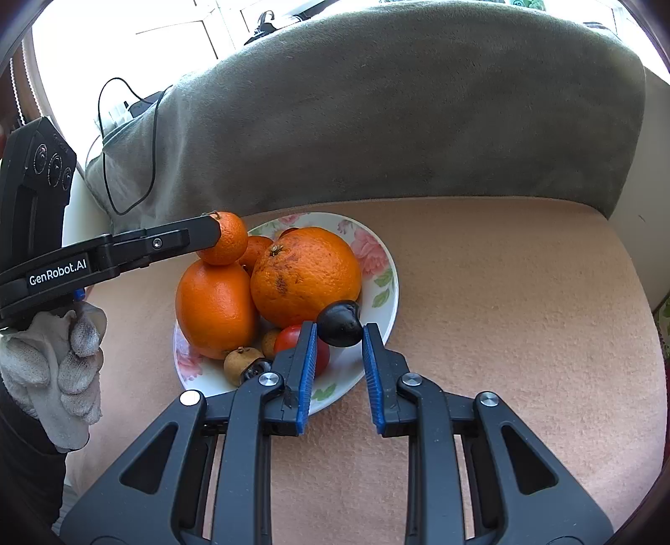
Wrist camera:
Operator: From where this photo was taken, how far away is point (492, 245)? Roughly is fine. Tell me briefly.
Robot: Its depth is about 177 mm.
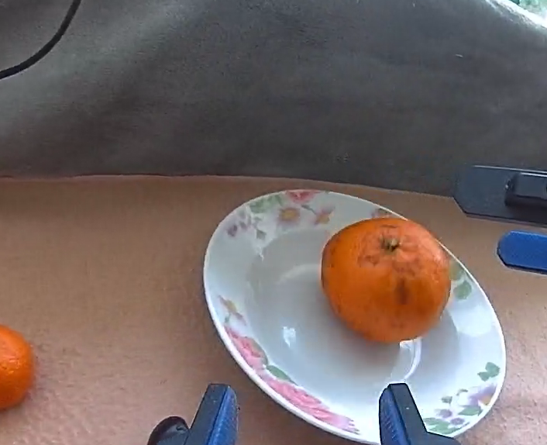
Operator: From where this photo was taken, how far away is point (522, 371)? Roughly is fine. Tell me briefly.
Robot: Its depth is about 282 mm.
